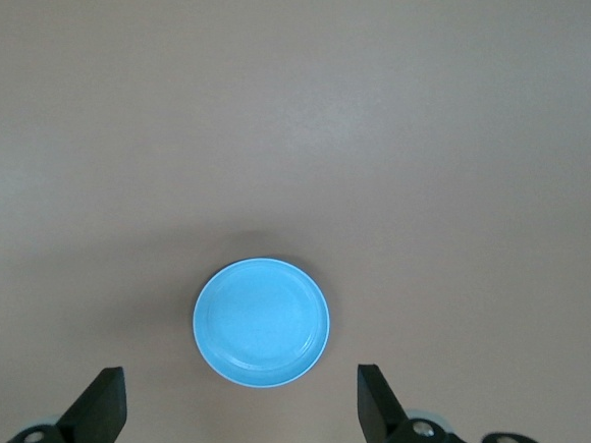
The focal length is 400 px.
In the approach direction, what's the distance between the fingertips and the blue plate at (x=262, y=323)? 41.4 cm.
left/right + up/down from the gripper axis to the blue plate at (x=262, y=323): 0.8 cm to the right and 12.9 cm down.
